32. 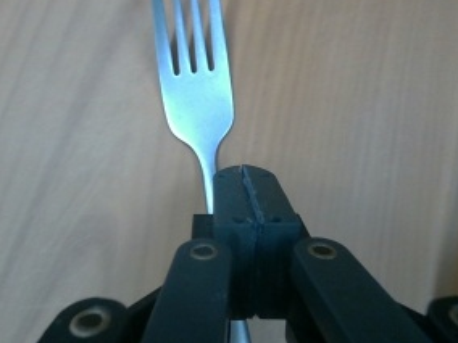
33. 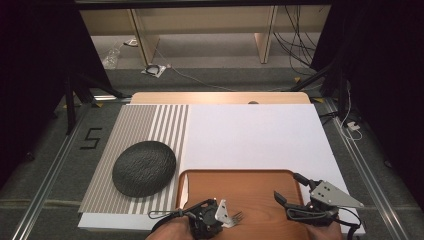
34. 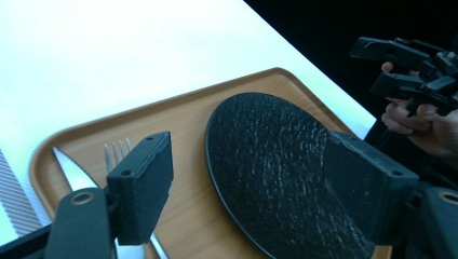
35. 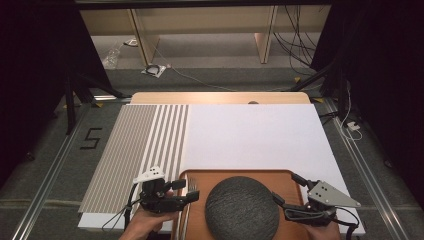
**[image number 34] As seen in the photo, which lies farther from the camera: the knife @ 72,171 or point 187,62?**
The more distant is point 187,62.

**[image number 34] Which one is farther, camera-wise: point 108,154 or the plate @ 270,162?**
That would be the plate @ 270,162.

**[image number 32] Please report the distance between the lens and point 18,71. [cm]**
Estimated at 11.6 cm.

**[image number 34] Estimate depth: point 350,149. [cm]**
8.3 cm, roughly.

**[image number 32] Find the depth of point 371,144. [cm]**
Roughly 12.3 cm from the viewpoint.

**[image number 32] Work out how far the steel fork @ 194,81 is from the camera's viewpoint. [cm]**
The depth is 11.9 cm.

